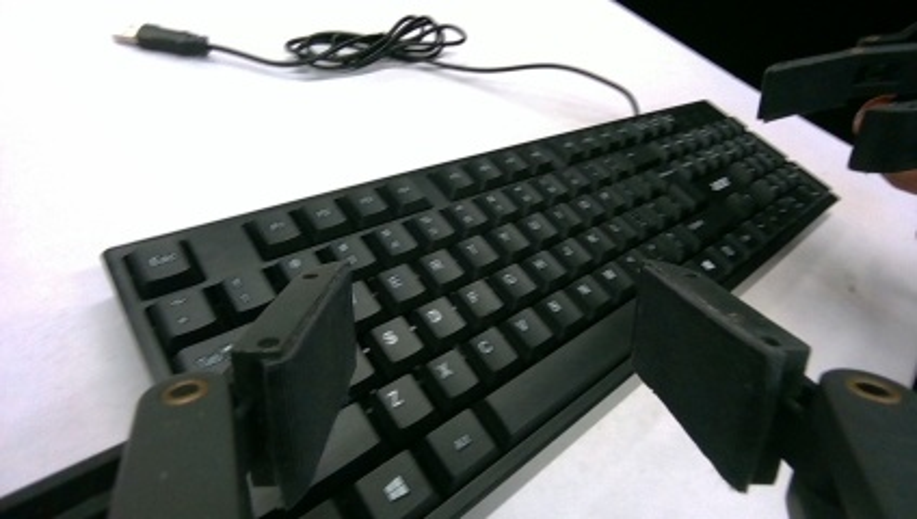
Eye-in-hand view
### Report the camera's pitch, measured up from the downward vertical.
Approx. 45°.

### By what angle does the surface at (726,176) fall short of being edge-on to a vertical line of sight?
Approx. 88°.

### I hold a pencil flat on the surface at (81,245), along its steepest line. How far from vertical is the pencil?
Approx. 90°.

